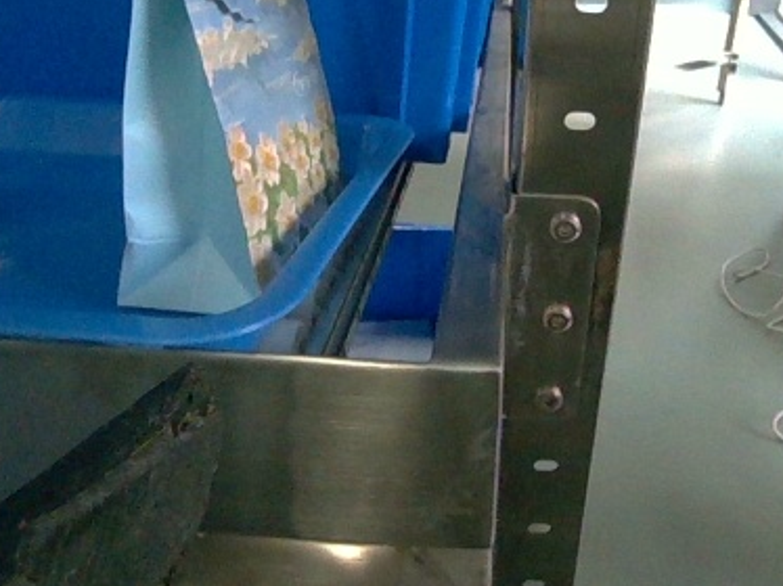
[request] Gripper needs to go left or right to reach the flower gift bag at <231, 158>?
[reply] Left, judging by the image.
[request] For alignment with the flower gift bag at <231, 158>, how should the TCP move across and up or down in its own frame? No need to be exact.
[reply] It's 98 millimeters left and 58 millimeters down in the gripper's frame.
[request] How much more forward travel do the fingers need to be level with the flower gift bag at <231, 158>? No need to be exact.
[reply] Estimated 178 millimeters.
